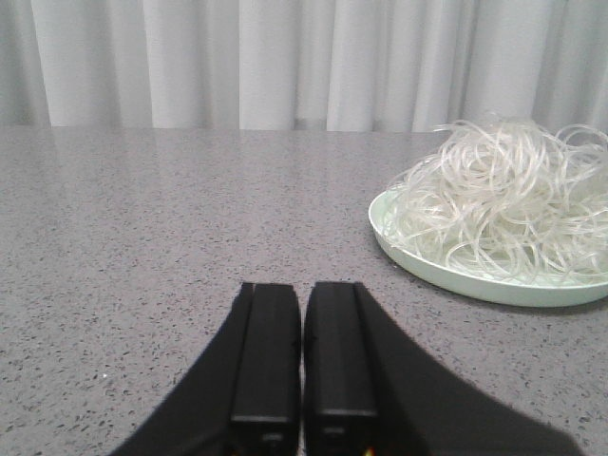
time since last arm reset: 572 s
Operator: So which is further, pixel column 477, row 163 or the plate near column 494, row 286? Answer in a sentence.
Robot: Seen from the camera, of pixel column 477, row 163 and the plate near column 494, row 286 the further one is pixel column 477, row 163.
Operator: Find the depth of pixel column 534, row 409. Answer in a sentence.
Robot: Seen from the camera, pixel column 534, row 409 lies at a depth of 21 centimetres.
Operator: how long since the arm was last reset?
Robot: It's been 572 s since the last arm reset.
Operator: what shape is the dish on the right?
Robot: It's round.
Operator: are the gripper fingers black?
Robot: Yes, they're black.
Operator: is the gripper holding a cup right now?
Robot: No, there's no cup in the gripper.
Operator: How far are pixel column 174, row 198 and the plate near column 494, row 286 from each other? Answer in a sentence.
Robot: From pixel column 174, row 198 to the plate near column 494, row 286 it is 29 centimetres.
